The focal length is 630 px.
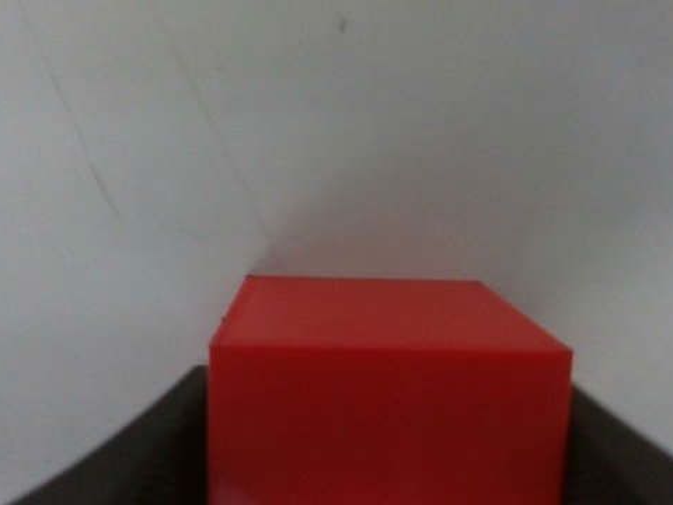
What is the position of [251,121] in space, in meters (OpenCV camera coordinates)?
(-0.017, -0.026, 0.127)

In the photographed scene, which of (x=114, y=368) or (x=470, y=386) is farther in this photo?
(x=114, y=368)

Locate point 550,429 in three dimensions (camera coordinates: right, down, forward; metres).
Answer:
(0.031, 0.026, 0.093)

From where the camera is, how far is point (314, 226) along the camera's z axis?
13.2 centimetres

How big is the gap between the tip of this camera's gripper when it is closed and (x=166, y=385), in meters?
0.046

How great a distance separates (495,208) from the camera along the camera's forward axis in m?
0.134

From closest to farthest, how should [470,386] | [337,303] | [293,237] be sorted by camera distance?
[470,386], [337,303], [293,237]

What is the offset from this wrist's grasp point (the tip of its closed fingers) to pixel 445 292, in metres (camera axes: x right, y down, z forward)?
(0.016, -0.024, 0.007)

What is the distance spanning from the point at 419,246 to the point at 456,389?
0.050m

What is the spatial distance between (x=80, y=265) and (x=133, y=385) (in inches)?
1.10

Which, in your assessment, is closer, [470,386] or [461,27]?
[470,386]

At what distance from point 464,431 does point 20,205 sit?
9.6 cm

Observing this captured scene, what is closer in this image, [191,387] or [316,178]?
[191,387]

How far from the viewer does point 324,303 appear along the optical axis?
0.364ft

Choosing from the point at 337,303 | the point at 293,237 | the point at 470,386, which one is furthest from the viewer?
the point at 293,237

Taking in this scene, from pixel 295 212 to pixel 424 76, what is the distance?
38mm

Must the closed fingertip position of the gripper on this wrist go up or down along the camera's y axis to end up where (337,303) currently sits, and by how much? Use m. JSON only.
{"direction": "up", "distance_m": 0.022}

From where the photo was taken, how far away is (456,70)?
0.128 metres

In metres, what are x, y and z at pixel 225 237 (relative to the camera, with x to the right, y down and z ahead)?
(-0.023, -0.003, 0.132)

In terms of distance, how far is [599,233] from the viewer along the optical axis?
0.448ft

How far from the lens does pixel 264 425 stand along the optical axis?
0.288 ft

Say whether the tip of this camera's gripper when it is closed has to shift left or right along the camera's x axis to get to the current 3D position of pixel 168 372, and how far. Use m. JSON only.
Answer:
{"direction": "left", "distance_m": 0.042}

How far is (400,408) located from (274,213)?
5.6 centimetres

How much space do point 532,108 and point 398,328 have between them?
0.201ft

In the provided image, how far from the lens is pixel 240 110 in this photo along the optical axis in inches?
4.99

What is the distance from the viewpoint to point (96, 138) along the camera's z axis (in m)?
0.126

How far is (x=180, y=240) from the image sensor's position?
0.430ft
